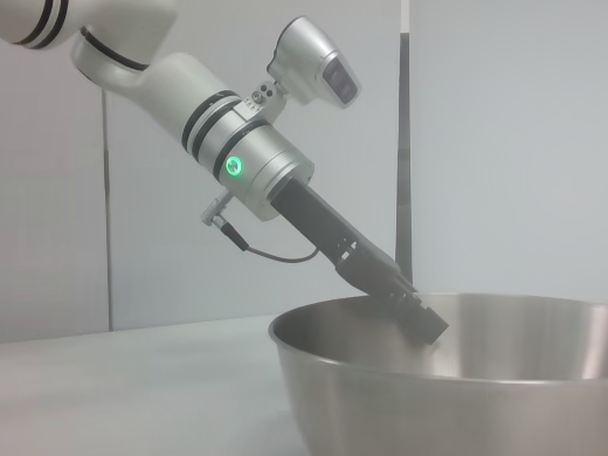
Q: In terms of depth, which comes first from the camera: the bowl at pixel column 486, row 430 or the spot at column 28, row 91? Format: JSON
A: {"value": "bowl at pixel column 486, row 430"}
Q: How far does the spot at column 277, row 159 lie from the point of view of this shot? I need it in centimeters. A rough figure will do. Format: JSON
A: {"value_cm": 51}
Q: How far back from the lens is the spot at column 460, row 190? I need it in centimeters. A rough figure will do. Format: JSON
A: {"value_cm": 93}
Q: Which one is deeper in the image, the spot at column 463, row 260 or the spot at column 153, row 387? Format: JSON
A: {"value": "spot at column 463, row 260"}
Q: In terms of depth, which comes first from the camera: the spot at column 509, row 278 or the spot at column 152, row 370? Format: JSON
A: {"value": "spot at column 152, row 370"}
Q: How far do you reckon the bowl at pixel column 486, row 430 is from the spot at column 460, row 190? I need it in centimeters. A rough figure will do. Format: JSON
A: {"value_cm": 66}
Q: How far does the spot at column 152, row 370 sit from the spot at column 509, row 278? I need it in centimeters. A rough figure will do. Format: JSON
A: {"value_cm": 45}
